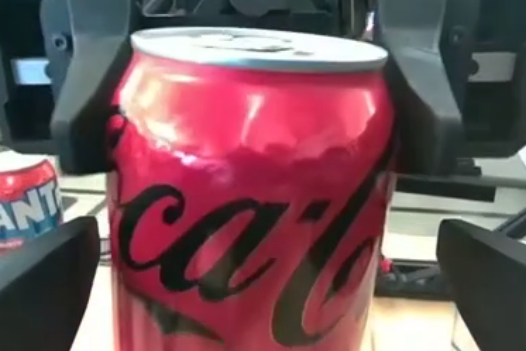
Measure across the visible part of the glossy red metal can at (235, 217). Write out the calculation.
True size: about 5.5 cm
Opposite edges: (110, 217), (384, 217)
Apparent size = 384 - 110 = 274 px
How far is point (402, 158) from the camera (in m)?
0.095
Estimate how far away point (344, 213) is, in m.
0.084
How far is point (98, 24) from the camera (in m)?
0.129
